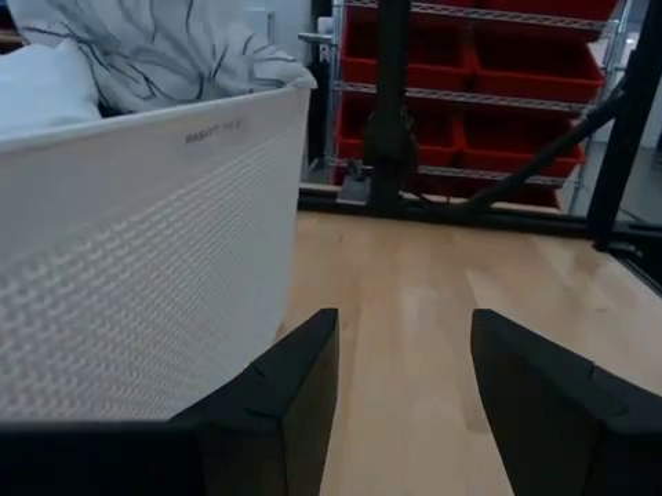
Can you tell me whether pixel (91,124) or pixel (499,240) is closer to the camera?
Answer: Pixel (91,124) is closer.
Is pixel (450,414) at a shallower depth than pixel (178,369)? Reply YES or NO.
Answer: NO.
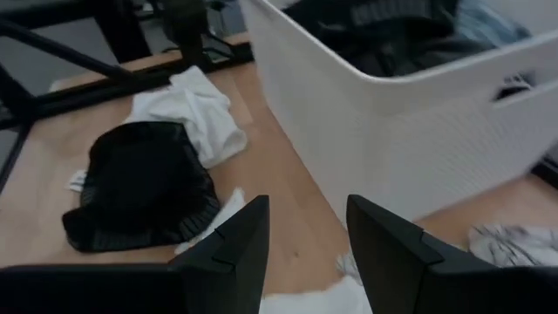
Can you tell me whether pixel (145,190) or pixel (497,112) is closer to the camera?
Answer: Pixel (497,112) is closer.
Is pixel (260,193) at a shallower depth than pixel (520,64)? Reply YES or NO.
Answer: NO.
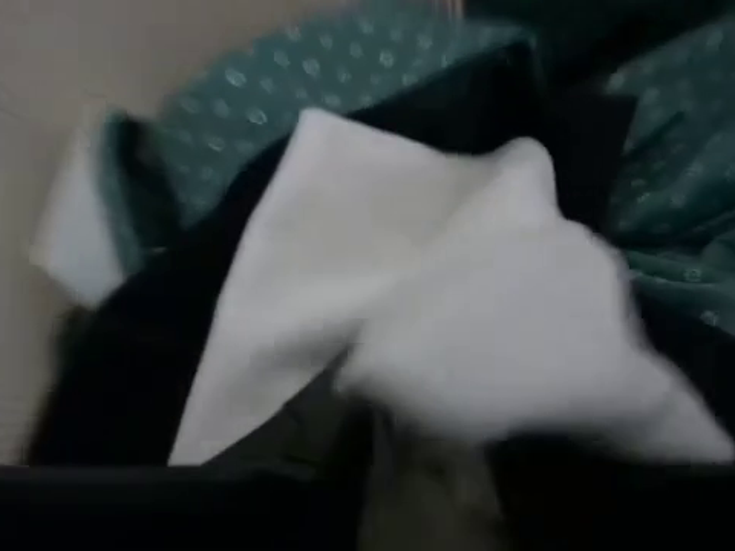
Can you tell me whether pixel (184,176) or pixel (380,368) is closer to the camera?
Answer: Pixel (380,368) is closer.
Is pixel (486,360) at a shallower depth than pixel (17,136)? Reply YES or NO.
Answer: YES.
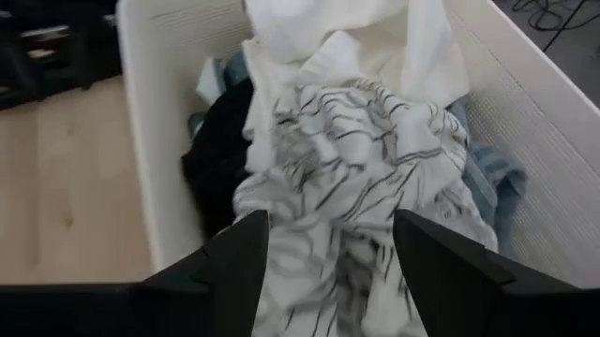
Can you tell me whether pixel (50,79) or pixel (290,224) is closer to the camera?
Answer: Pixel (290,224) is closer.
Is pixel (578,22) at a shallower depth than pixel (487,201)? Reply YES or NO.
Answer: NO.
